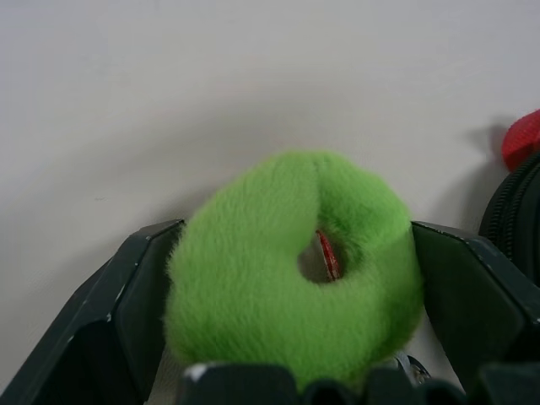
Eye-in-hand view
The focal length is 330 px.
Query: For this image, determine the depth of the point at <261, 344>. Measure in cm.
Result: Somewhere near 6.2 cm.
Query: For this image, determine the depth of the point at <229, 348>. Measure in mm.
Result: 62 mm.
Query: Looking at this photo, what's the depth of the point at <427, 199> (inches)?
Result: Maybe 5.1 in.
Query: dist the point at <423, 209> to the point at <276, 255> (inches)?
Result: Around 3.2 in.
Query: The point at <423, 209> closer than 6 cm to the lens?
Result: no
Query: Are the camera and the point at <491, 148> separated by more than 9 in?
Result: no
